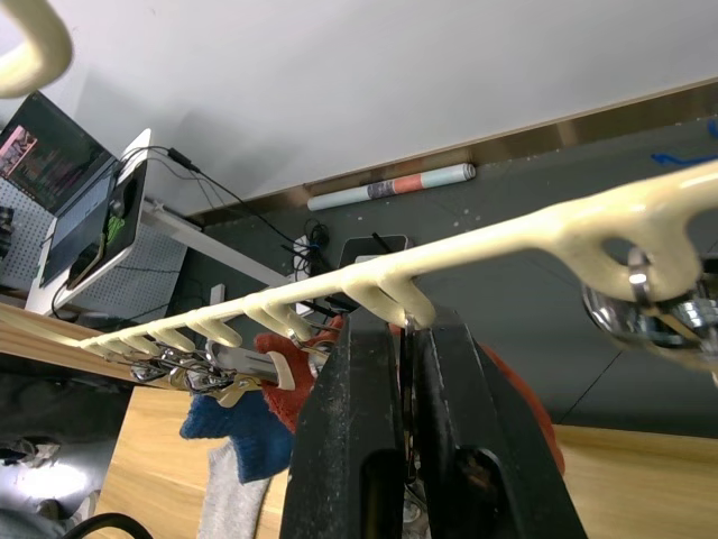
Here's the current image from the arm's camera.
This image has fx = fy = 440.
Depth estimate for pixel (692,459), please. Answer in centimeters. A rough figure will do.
Maybe 19 centimeters.
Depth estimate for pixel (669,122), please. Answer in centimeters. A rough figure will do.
It's about 95 centimeters away.
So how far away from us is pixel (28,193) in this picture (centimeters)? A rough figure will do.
123 centimeters, roughly.
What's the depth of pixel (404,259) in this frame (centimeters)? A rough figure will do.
Somewhere near 8 centimeters.
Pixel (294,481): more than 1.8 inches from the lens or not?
Yes.
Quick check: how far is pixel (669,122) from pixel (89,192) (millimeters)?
They're about 1441 millimeters apart.
